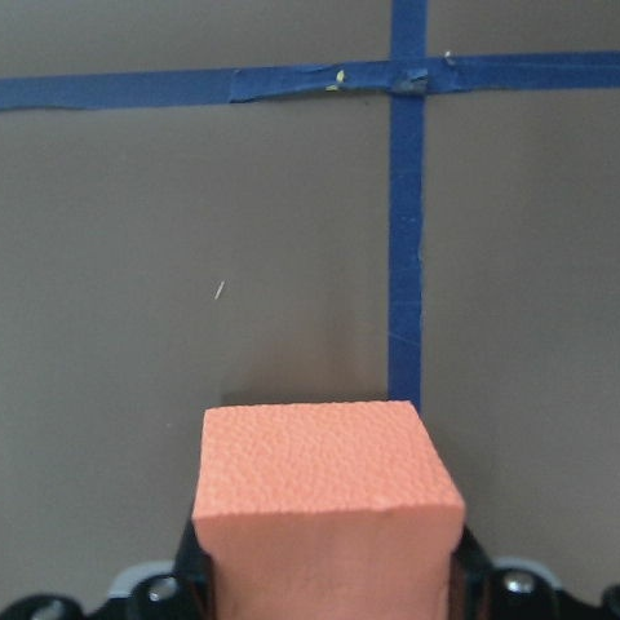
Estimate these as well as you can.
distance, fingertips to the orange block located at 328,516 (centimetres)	4
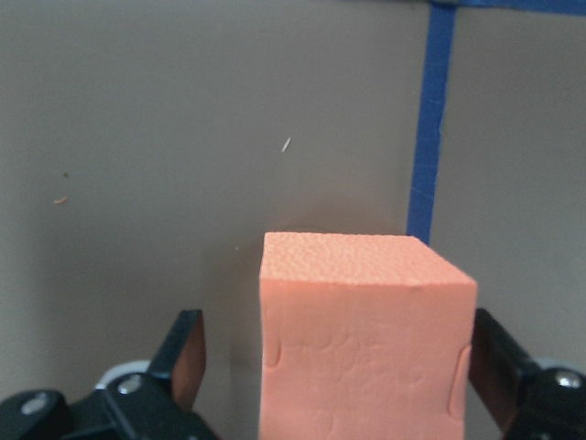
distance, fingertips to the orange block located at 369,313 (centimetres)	5
